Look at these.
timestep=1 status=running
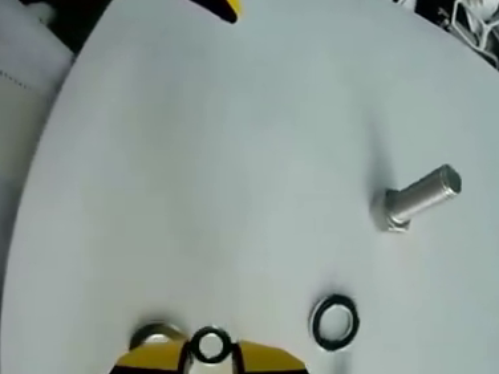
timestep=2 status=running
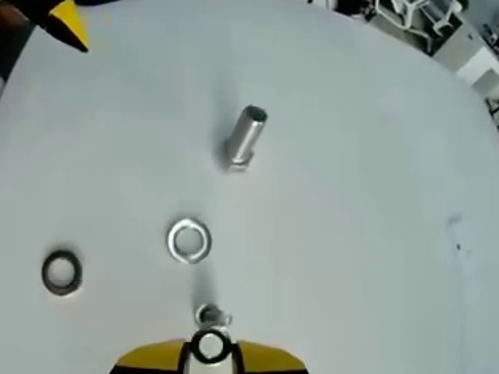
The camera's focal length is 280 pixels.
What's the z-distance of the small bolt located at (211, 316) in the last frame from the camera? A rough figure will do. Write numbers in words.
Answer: Nineteen centimetres.
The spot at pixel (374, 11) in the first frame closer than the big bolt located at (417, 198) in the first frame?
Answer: No.
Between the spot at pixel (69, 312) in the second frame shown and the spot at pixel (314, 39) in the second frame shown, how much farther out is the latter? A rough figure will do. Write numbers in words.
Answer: Twenty-four centimetres.
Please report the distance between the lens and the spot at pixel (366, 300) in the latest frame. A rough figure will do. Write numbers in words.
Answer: Twenty-four centimetres.
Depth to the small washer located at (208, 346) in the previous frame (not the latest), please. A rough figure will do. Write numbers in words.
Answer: Twelve centimetres.
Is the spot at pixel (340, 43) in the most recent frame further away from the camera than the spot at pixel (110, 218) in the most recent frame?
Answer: Yes.
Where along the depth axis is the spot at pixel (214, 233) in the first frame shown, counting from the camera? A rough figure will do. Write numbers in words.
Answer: Sixteen centimetres.
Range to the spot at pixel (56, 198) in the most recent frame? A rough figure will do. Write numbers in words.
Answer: Nineteen centimetres.
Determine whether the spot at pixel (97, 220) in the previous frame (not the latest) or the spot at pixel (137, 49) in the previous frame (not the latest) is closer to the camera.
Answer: The spot at pixel (97, 220) in the previous frame (not the latest).
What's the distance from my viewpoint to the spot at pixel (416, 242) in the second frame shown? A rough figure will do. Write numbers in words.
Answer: Twenty-nine centimetres.
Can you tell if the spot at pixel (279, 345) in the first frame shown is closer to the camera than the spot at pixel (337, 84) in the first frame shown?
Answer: Yes.
